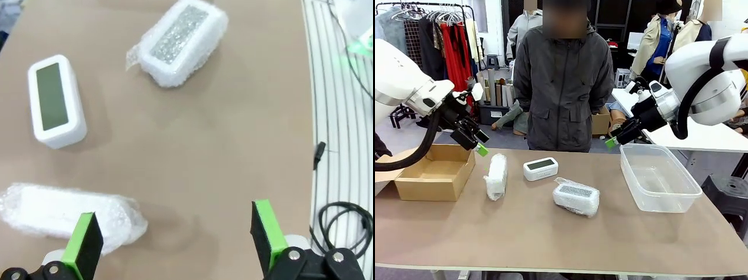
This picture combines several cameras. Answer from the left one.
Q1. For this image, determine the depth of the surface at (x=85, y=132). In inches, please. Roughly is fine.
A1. About 16 inches

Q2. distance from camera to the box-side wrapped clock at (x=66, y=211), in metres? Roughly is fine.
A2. About 0.30 metres

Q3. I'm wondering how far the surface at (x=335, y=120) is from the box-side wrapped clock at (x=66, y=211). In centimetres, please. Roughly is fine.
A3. About 58 centimetres

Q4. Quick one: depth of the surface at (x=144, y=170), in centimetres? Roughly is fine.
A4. About 39 centimetres

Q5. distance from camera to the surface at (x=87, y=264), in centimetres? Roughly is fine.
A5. About 12 centimetres

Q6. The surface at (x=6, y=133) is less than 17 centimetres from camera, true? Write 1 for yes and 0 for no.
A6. 0

